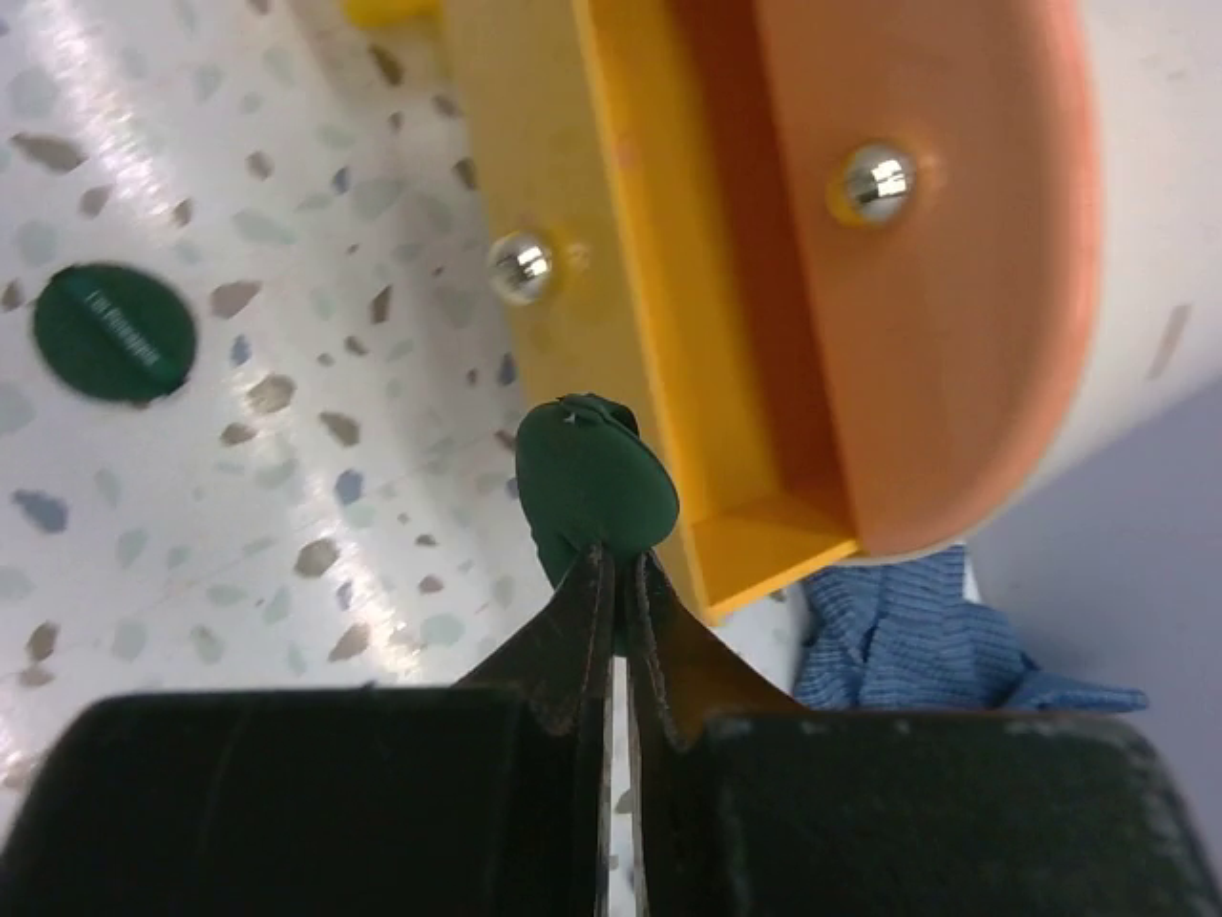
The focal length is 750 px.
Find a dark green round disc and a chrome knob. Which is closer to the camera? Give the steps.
Dark green round disc: at (111, 329), depth ≈ 26.9 cm
Chrome knob: at (520, 258), depth ≈ 21.3 cm
Depths: 21.3 < 26.9
Answer: chrome knob
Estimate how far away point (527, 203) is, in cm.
22.5
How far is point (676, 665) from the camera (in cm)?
8.5
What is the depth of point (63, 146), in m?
0.269
